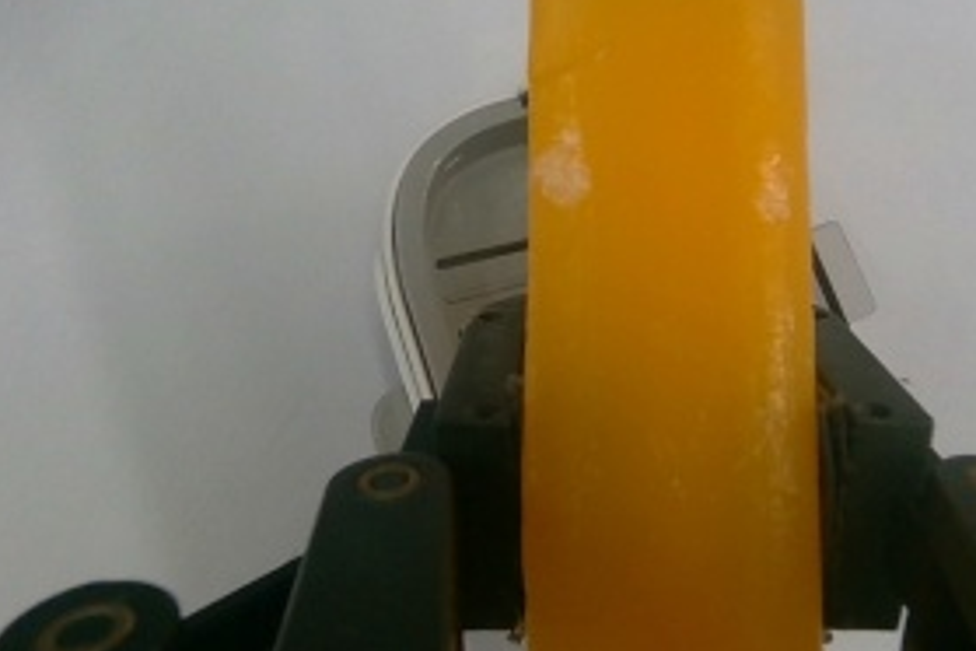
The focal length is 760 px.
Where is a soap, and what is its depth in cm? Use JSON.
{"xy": [669, 369], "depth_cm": 7.5}
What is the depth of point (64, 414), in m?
0.194
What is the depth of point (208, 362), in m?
0.199
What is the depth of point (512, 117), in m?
0.163
